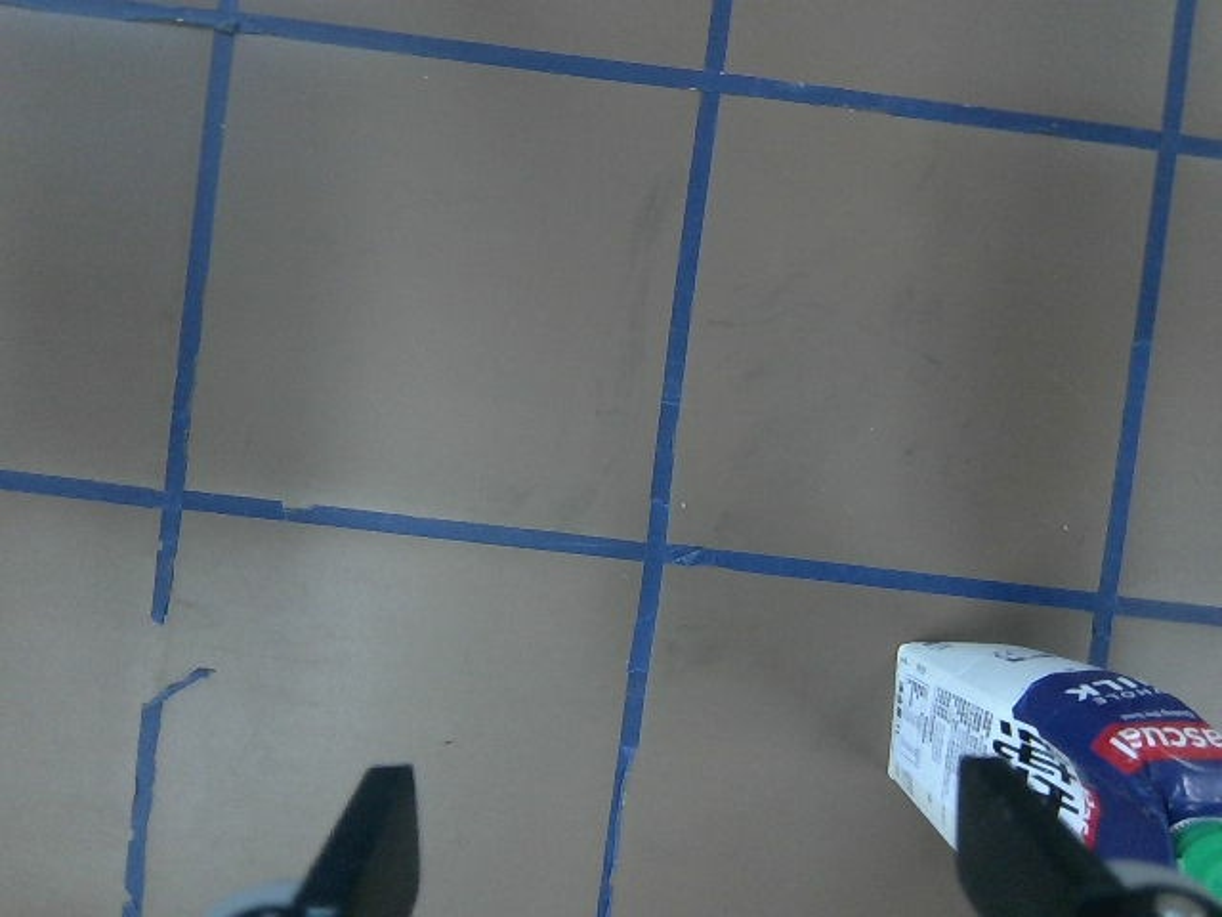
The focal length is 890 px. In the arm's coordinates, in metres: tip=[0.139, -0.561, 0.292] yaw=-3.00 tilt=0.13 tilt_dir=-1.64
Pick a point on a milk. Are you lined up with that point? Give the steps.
Milk: at (1053, 755)
Going straight down, the gripper lands at: (626, 579)
Offset right in the picture ≈ 0.150 m
Offset up in the picture ≈ -0.052 m
Picture right, in the arm's axes = (cos(yaw), sin(yaw)) = (cos(-3.00), sin(-3.00)) = (-0.990, -0.141)
Picture up, in the arm's axes = (-sin(yaw), cos(yaw)) = (0.141, -0.990)
Move = offset right × picture right + offset up × picture up = 0.150 × (-0.990, -0.141) + (-0.052) × (0.141, -0.990) = (-0.156, 0.030) m
Goal = tip + move = (0.139, -0.561) + (-0.156, 0.030) = (-0.017, -0.531) m
Length of the move = √((-0.156)² + 0.030²) = 0.159 m
Lined up (within 0.02 m)? 0.159 ≥ 0.02, so no
